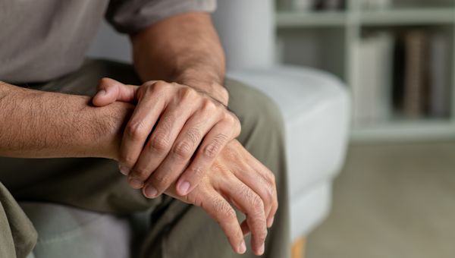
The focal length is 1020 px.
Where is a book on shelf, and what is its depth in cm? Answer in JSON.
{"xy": [372, 79], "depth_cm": 293.4}
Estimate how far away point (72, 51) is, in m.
1.355
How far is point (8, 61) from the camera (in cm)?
128.1
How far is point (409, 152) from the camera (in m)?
2.777
